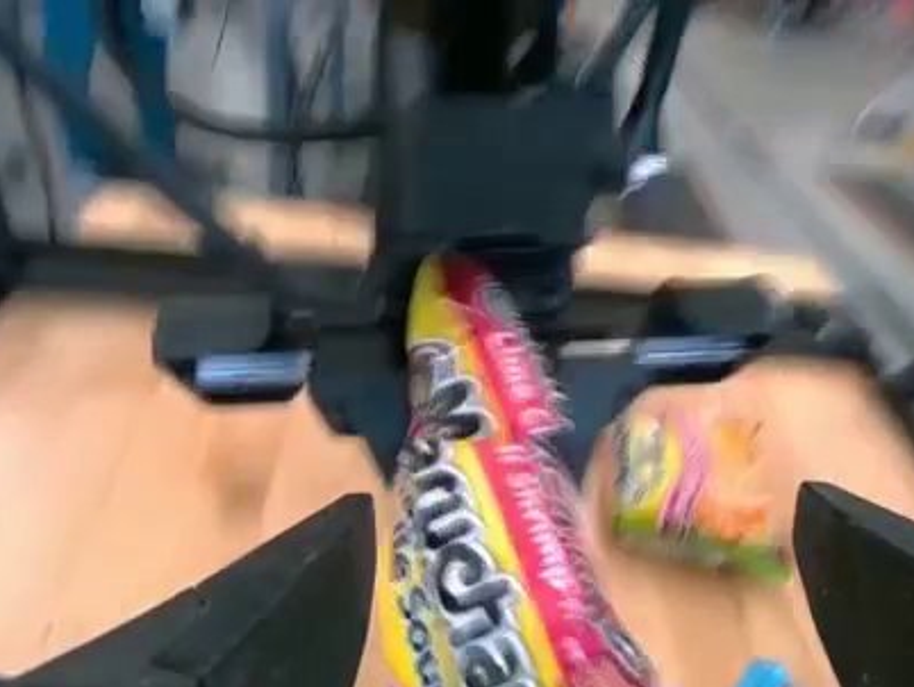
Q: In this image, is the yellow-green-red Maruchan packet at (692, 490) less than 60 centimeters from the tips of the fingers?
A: Yes.
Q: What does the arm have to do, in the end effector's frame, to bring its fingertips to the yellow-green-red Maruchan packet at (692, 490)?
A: 10.9 centimeters right; 15.7 centimeters down; 31.9 centimeters forward.
